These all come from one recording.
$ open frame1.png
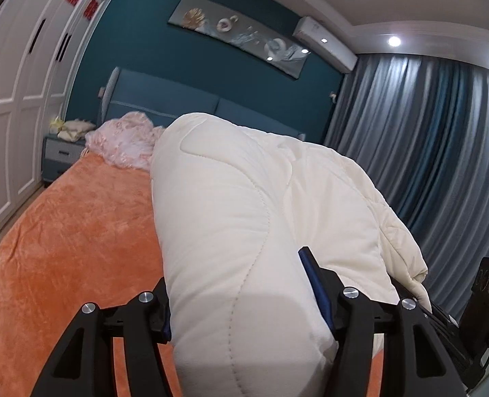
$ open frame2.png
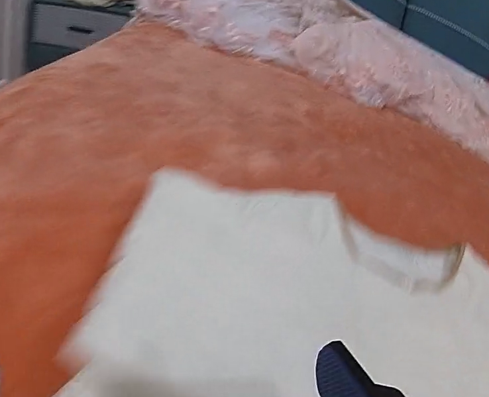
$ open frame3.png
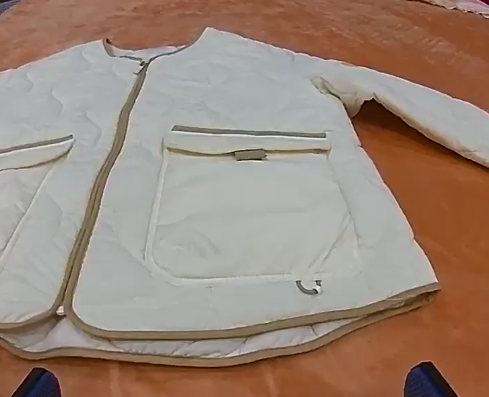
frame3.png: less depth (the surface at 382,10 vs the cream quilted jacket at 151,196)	cream quilted jacket at 151,196
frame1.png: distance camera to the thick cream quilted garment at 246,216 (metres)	0.101
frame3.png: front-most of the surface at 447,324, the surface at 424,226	surface at 447,324
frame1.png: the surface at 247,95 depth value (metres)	1.831
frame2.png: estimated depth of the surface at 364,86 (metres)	1.040
